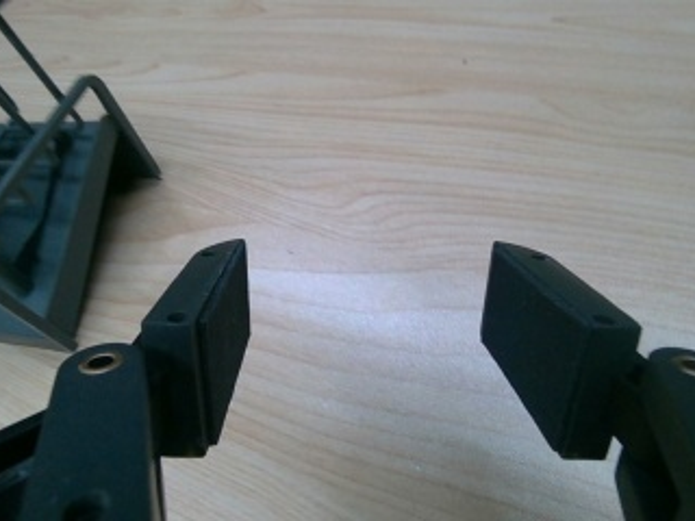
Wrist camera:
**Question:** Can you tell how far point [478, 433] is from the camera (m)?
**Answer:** 0.142 m

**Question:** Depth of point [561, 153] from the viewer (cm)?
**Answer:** 19.5 cm

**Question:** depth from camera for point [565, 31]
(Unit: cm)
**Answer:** 23.7 cm

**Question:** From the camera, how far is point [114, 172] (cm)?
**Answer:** 22.7 cm

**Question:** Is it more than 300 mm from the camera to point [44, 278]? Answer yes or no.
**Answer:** No

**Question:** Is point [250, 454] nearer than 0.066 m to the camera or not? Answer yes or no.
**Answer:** No

